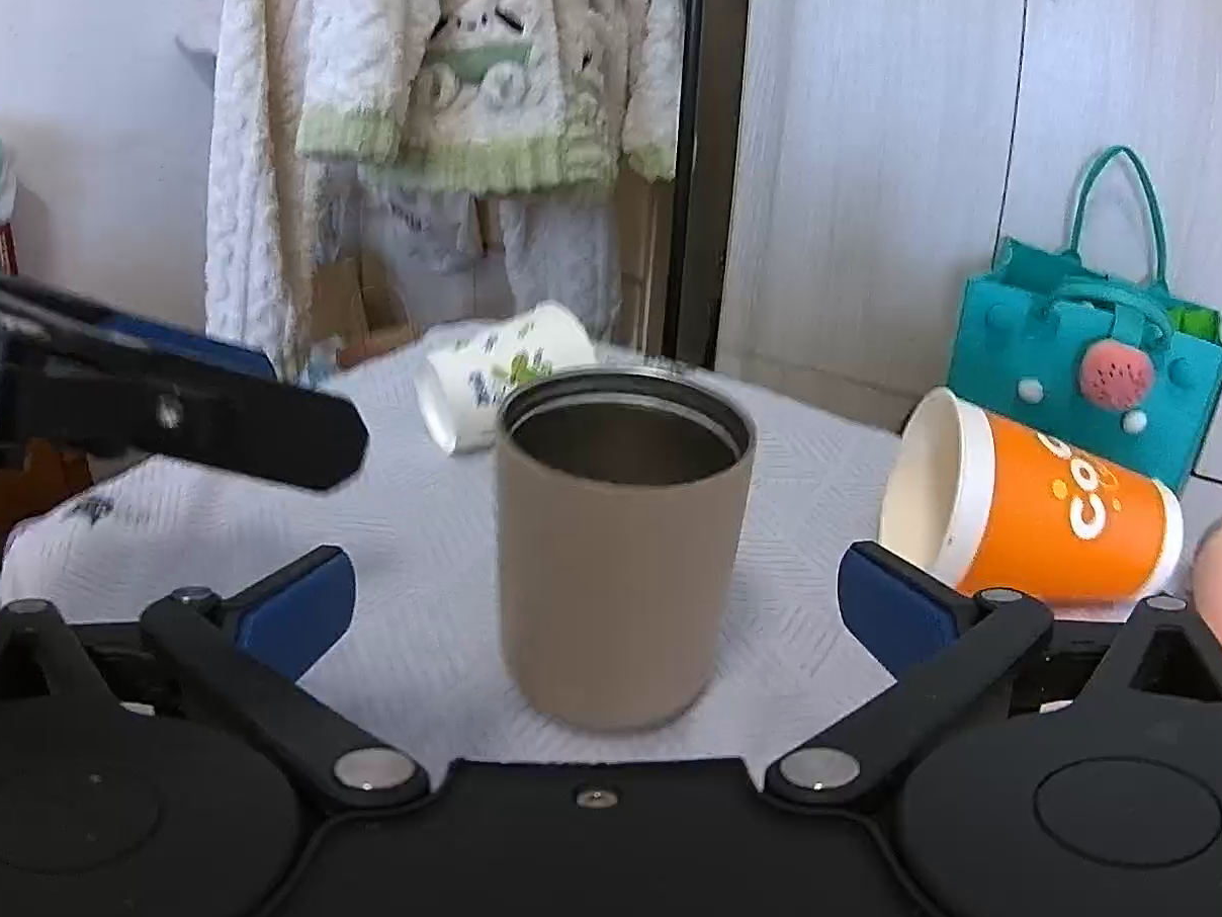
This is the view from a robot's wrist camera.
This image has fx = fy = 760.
With the gripper opened to 3.9 centimeters, will the tan cylindrical cup at column 598, row 600 fit between the fingers? Format: JSON -> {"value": false}
In this picture, how far from the camera is the grey patterned cloth at column 419, row 673, in cm? Format: JSON -> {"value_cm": 24.5}
Actual length of the tan cylindrical cup at column 598, row 600, please. Report lengths in cm. Format: JSON -> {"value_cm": 11.5}
How far away from the viewer does the orange paper cup at column 986, row 504 sit, in cm? Format: JSON -> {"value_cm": 25.5}
